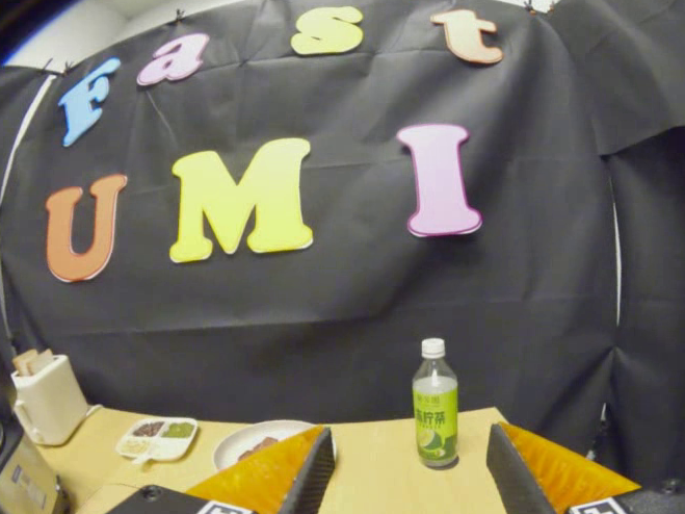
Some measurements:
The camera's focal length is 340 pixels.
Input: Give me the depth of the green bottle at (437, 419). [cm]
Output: I'd estimate 35.9 centimeters.
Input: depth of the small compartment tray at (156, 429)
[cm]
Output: Approximately 49.2 centimeters.
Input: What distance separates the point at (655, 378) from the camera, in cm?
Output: The camera is 44.5 centimeters from the point at (655, 378).
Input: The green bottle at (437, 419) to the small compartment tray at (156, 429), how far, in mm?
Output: approx 531 millimeters
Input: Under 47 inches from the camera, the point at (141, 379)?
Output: yes
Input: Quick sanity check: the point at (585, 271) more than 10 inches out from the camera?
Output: yes
